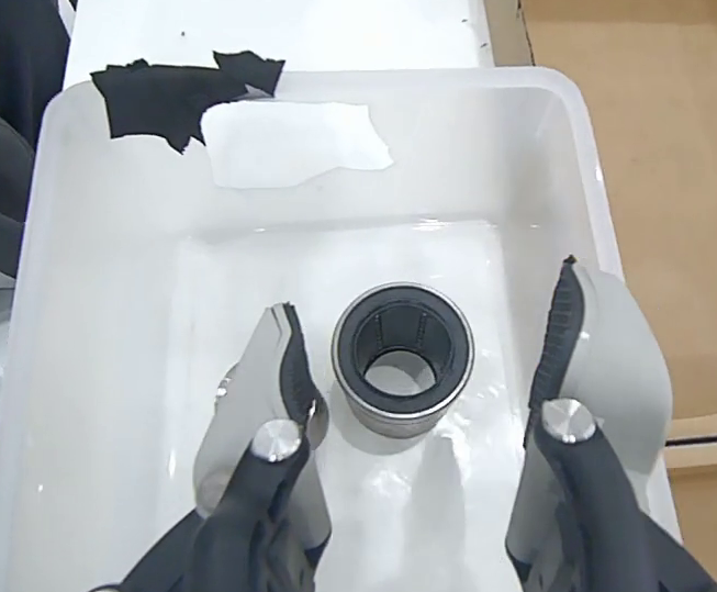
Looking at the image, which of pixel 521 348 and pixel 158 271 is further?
pixel 158 271

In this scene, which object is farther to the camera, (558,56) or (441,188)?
(558,56)

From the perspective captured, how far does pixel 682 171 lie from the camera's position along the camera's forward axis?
0.29 meters

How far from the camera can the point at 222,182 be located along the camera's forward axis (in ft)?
0.84

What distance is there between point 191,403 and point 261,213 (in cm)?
9.9

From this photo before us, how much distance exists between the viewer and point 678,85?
308mm

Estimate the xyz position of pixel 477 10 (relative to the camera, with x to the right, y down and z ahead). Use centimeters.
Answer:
(7.7, -19.2, 34.3)

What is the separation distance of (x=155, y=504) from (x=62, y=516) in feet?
0.20

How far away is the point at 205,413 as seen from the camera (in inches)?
10.30

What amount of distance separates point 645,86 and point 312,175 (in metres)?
0.23

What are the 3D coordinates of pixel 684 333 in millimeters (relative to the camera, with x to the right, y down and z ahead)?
(171, 20, 253)

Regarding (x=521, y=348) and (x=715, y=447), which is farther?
(x=521, y=348)

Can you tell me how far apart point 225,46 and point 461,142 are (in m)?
0.19

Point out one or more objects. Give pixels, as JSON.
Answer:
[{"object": "metal ring", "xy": [403, 357]}]

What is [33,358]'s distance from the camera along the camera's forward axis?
0.17 m

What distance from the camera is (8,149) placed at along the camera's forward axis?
1.767 ft

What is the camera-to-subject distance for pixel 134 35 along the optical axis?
0.35 metres

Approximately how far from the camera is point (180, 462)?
10.02 inches
